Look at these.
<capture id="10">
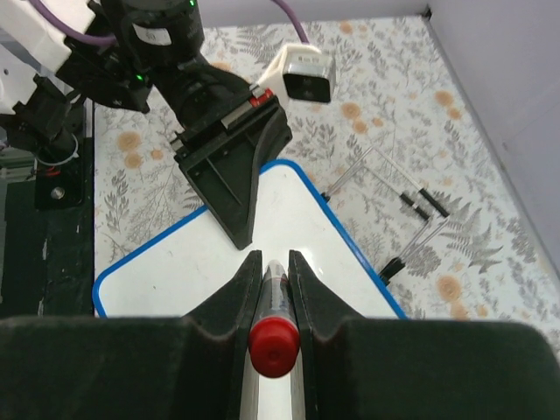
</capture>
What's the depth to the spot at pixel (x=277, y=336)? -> 6.9 centimetres
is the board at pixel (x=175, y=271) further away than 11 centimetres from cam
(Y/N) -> Y
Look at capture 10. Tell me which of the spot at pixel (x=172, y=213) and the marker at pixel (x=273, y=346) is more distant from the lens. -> the spot at pixel (x=172, y=213)
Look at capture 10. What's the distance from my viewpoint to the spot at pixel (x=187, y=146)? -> 27.8 centimetres
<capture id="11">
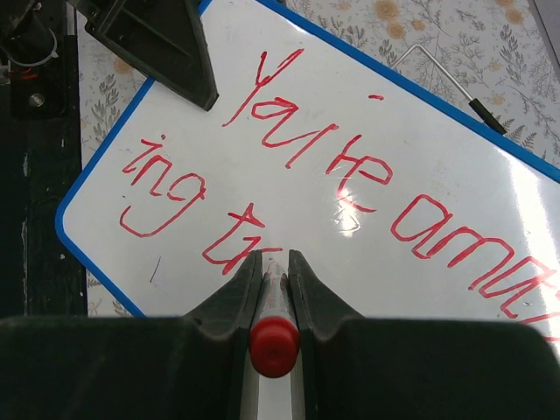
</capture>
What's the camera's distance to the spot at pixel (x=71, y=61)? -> 47.4 centimetres
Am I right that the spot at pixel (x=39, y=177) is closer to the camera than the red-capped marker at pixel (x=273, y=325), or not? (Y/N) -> N
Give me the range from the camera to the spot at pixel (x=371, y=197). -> 19.3 centimetres
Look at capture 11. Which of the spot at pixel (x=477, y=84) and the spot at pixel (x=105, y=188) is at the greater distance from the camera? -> the spot at pixel (x=477, y=84)
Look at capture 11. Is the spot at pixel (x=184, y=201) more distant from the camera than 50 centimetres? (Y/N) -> N
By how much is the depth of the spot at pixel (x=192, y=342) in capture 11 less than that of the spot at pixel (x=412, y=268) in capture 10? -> 49.9 centimetres
